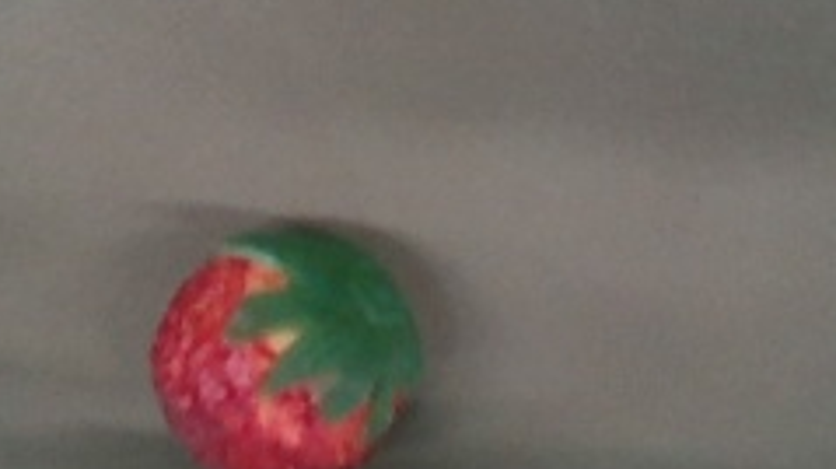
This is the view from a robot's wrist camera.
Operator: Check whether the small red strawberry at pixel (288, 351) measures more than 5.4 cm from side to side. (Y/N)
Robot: N.
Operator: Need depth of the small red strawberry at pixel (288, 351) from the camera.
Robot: 15.9 cm.
